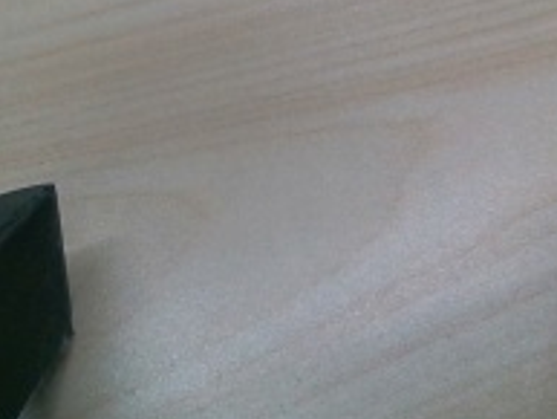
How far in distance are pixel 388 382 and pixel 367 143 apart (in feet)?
0.137

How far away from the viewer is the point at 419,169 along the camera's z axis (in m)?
0.111

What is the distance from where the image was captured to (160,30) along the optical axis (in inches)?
4.88

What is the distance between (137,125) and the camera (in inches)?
4.51

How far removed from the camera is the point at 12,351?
0.075 m

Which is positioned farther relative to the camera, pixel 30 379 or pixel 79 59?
pixel 79 59

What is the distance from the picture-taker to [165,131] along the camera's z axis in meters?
0.114

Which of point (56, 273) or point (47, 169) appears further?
point (47, 169)

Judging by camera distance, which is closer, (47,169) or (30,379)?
(30,379)

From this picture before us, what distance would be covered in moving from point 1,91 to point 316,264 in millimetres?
68

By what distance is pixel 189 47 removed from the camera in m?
0.122

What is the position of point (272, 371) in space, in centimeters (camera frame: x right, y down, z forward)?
(-0.1, 2.5, 9.7)

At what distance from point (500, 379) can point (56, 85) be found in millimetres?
94

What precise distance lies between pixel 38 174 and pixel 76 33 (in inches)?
1.27

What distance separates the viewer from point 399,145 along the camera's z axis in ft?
0.369

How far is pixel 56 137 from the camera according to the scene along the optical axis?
114 mm

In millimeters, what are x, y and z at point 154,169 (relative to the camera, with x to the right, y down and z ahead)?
(-22, -7, 111)

